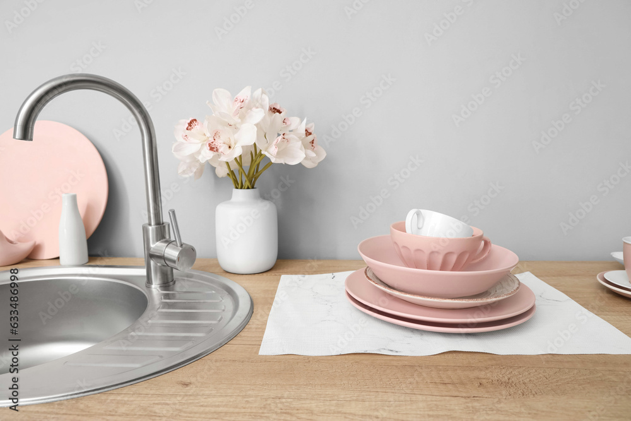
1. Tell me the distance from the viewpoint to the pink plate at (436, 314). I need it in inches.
roughly 22.4 in
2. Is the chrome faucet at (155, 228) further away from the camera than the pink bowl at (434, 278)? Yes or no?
yes
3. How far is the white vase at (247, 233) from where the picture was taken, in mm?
roughly 784 mm
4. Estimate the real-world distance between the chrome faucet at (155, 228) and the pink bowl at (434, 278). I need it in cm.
roughly 43.5 cm
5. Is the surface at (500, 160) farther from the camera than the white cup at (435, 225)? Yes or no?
yes
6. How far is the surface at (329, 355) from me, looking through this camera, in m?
roughly 0.524 m
